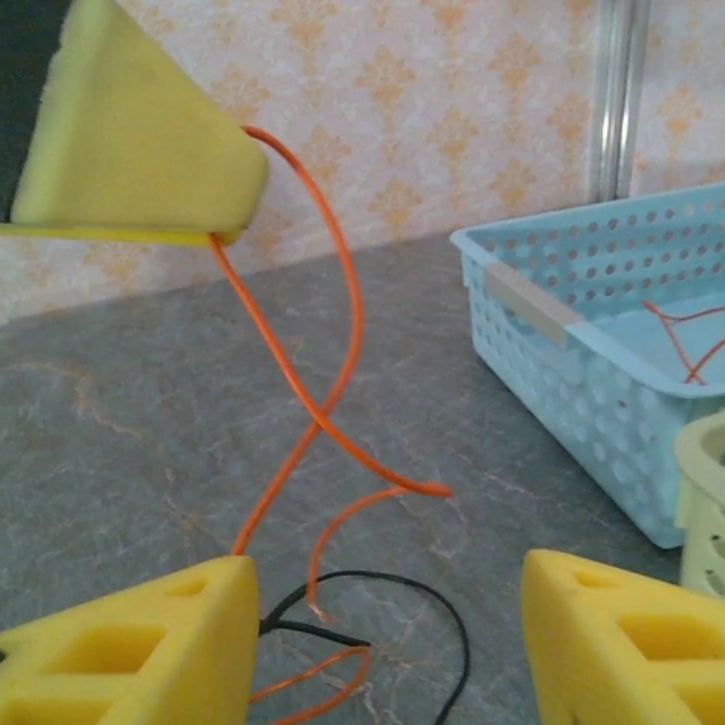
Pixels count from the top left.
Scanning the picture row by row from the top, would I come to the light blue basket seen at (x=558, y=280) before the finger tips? Yes.
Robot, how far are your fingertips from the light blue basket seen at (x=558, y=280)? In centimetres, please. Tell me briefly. Close to 33.4 centimetres.
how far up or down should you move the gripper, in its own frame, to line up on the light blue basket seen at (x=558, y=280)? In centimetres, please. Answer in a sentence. You'd move 5.4 centimetres down.
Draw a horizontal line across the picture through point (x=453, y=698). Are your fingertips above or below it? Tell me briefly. In the picture, the fingertips are above point (x=453, y=698).
